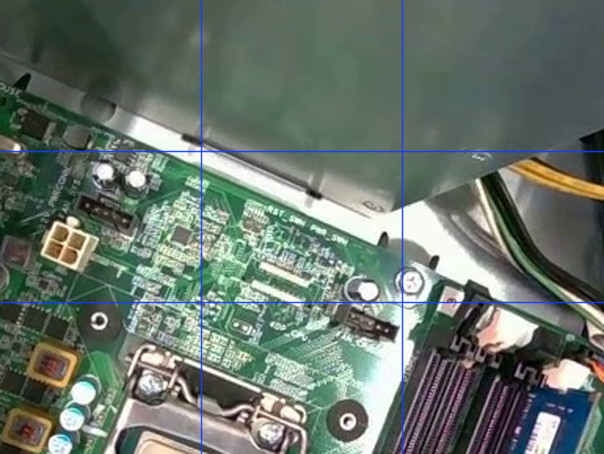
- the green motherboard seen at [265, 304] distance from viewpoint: 17.5 centimeters.
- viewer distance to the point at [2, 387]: 15.7 centimeters.
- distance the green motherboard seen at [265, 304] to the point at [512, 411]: 7.7 centimeters.
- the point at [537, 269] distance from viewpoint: 18.6 centimeters.
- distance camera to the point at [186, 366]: 16.6 centimeters.
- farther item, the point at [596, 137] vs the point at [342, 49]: The point at [596, 137].
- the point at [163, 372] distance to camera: 16.4 centimeters.
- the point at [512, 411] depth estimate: 17.7 centimeters.
